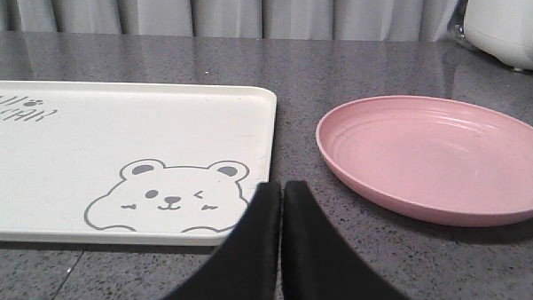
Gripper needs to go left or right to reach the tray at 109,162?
left
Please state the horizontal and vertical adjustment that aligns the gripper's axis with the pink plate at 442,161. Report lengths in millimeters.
138 mm to the right, then 111 mm down
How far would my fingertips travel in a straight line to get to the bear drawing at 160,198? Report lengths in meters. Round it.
0.23 m
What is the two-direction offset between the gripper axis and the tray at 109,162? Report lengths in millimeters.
145 mm to the left, then 110 mm down
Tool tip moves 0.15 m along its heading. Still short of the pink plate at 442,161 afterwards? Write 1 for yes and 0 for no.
1
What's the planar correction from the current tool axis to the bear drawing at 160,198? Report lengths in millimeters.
89 mm to the left, then 111 mm down
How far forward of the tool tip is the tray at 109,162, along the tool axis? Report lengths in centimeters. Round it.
23 cm
